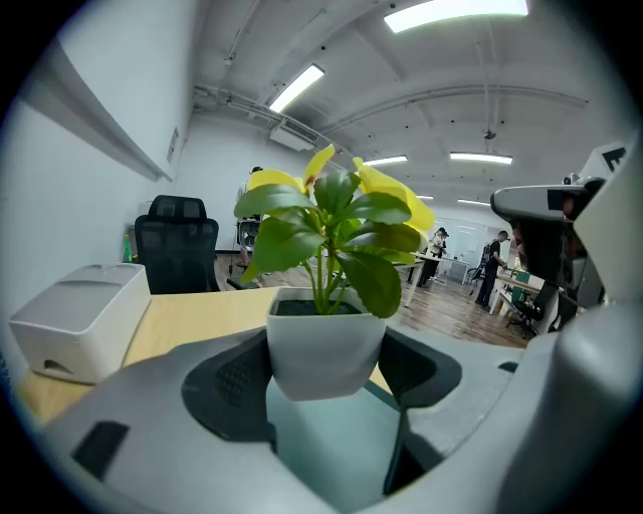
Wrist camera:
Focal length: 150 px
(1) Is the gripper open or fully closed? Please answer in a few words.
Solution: Open, with its fingers apart.
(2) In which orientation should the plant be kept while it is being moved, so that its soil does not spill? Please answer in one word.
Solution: Upright
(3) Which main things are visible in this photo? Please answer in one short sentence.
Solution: A leafy plant in a white pot, a white box-shaped object, a light wooden table, black office chairs and people in the background are visible.
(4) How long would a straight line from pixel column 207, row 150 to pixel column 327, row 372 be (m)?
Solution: Close to 4.10m.
